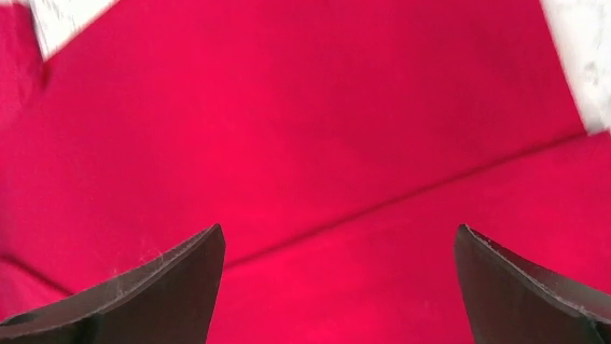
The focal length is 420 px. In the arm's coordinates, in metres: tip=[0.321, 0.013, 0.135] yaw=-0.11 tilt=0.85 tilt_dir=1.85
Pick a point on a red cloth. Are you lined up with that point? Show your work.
Red cloth: pixel (338, 92)
Spot straight below the gripper: (416, 195)
Gap right in the image: about -0.049 m
Gap up in the image: about 0.064 m
Image right, in the arm's axes = (cos(yaw), sin(yaw)) = (cos(-0.11), sin(-0.11)) = (0.994, -0.110)
Image up, in the arm's axes = (-sin(yaw), cos(yaw)) = (0.110, 0.994)
Move = gap right * image right + gap up * image up = -0.049 * (0.994, -0.110) + 0.064 * (0.110, 0.994) = (-0.042, 0.069) m
Goal = tip + move = (0.321, 0.013) + (-0.042, 0.069) = (0.279, 0.082) m
Length of the move = sqrt((-0.042)^2 + 0.069^2) = 0.081 m
Lined up (within 0.02 m)? 0.081 >= 0.02, so no
